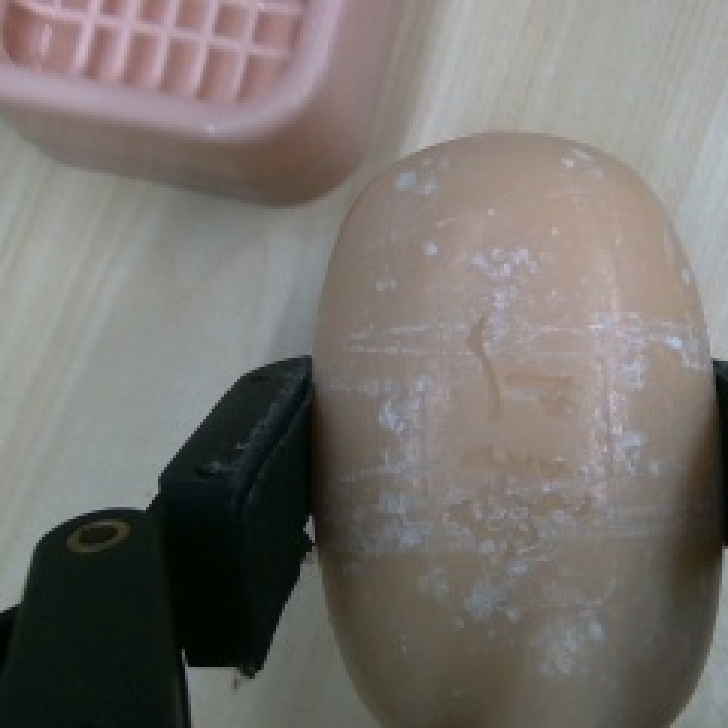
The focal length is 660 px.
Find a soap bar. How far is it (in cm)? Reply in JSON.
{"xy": [517, 508], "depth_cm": 7.4}
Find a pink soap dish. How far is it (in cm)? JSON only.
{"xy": [210, 95], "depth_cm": 12.7}
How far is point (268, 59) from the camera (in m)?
0.12
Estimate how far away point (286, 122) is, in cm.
12.0
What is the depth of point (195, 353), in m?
0.15
